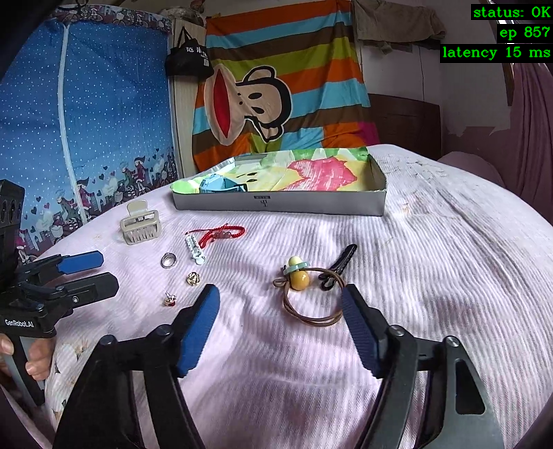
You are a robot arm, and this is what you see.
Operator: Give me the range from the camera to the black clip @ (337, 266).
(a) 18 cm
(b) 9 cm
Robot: (a) 18 cm
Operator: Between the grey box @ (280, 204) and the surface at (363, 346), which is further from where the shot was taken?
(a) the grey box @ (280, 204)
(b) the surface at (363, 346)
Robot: (a) the grey box @ (280, 204)
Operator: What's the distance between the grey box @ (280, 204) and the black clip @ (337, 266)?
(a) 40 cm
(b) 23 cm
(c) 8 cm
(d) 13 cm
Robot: (d) 13 cm
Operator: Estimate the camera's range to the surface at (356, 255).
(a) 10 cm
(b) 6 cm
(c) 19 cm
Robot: (c) 19 cm
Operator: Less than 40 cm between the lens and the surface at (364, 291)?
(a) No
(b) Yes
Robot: (b) Yes
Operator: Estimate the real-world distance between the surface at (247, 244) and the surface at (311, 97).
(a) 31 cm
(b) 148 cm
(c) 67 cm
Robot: (b) 148 cm
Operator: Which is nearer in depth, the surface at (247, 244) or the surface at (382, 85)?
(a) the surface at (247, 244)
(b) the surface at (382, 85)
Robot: (a) the surface at (247, 244)
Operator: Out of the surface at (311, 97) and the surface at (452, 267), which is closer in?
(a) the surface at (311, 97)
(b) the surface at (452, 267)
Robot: (b) the surface at (452, 267)
